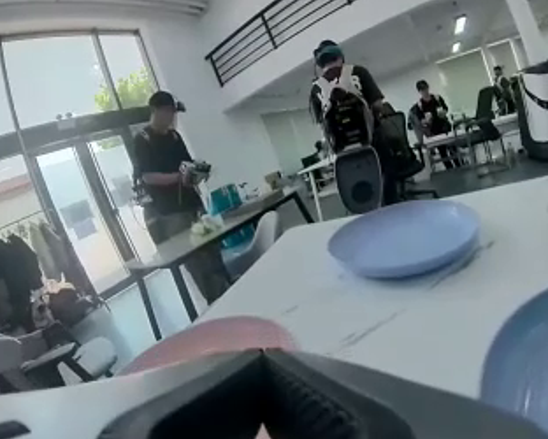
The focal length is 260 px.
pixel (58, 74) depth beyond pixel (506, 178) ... 0.82 m
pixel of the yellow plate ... not visible
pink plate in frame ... YES
